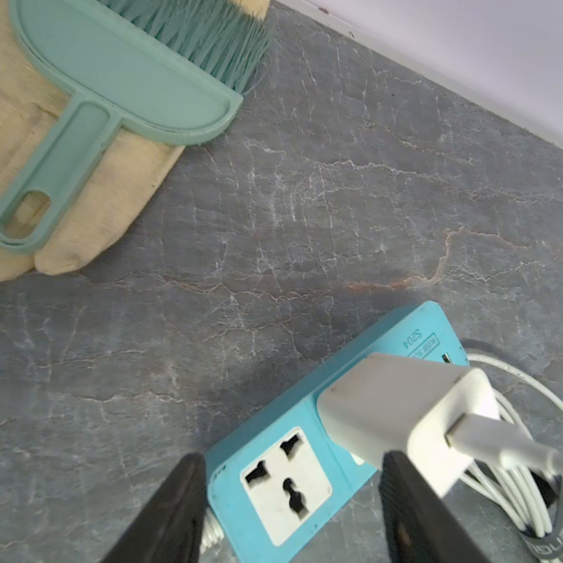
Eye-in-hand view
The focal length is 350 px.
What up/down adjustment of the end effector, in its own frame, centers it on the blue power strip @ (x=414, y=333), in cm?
It's 2.7 centimetres down.

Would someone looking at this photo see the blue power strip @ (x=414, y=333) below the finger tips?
No.

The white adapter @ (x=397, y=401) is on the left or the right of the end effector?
The answer is right.

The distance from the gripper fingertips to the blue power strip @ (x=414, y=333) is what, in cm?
Estimated at 12.5 centimetres.

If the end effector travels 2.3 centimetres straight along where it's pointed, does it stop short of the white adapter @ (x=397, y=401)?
yes

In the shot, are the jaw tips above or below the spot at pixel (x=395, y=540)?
In the shot, the jaw tips are above the spot at pixel (x=395, y=540).

